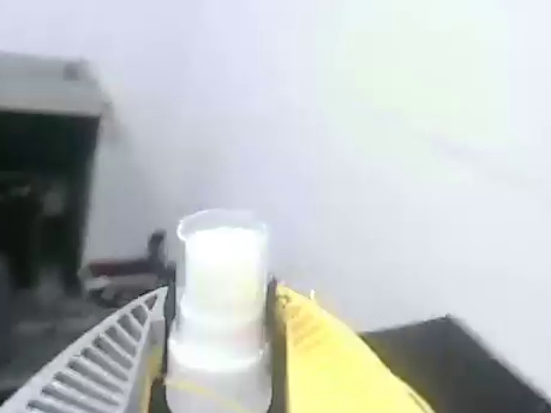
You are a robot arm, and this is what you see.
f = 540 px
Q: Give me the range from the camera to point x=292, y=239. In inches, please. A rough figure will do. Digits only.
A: 40
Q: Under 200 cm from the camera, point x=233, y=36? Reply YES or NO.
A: YES
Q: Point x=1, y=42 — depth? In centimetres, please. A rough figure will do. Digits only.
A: 113
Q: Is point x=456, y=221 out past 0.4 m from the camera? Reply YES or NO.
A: YES
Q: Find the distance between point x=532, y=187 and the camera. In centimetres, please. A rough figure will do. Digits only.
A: 64
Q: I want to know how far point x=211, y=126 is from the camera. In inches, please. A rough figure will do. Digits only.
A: 48
